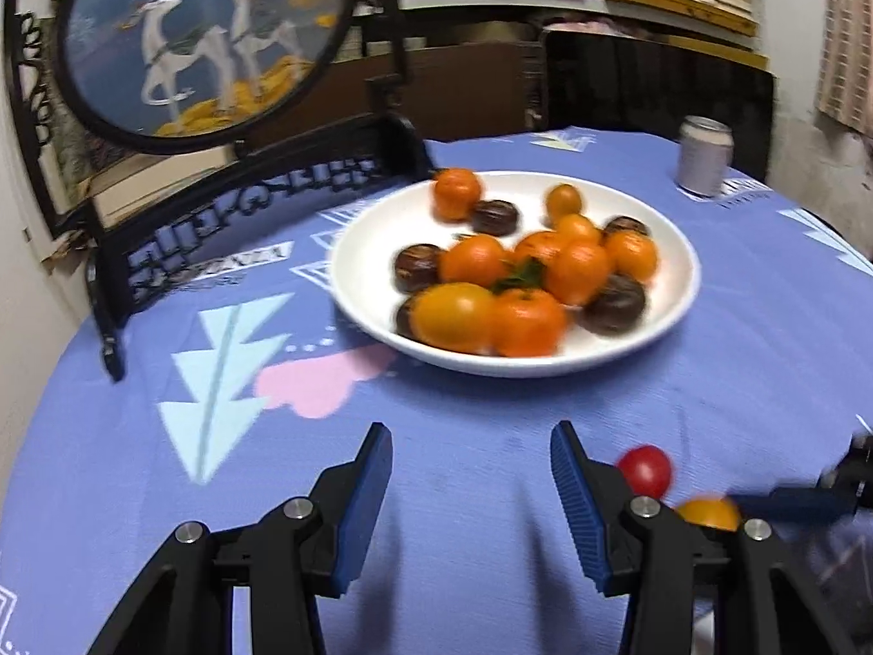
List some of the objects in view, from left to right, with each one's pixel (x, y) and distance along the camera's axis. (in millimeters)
1. white plate: [361, 280], 259 mm
2. dark brown fruit: [415, 267], 251 mm
3. small orange fruit: [456, 191], 316 mm
4. small orange fruit: [458, 317], 178 mm
5. small orange fruit: [480, 260], 225 mm
6. dark brown fruit: [495, 218], 311 mm
7. small orange fruit: [526, 322], 194 mm
8. small orange fruit: [543, 246], 241 mm
9. small orange fruit: [563, 199], 308 mm
10. small orange fruit: [574, 227], 263 mm
11. small orange fruit: [581, 269], 201 mm
12. dark brown fruit: [618, 224], 282 mm
13. dark brown fruit: [622, 302], 214 mm
14. small orange fruit: [634, 254], 239 mm
15. red cherry tomato: [647, 469], 144 mm
16. silver can: [706, 144], 360 mm
17. small orange fruit: [719, 513], 112 mm

